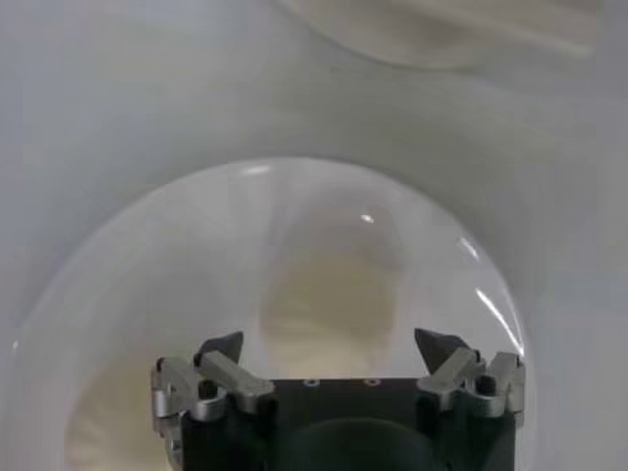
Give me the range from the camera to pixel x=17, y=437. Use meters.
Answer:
about 0.22 m
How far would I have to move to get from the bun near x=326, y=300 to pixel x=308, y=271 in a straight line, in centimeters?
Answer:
about 2 cm
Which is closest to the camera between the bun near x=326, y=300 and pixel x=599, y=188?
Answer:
the bun near x=326, y=300
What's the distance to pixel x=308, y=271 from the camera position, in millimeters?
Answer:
about 254 mm
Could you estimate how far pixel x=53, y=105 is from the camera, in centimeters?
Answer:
about 24 cm
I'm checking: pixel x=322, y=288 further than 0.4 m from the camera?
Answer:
nope
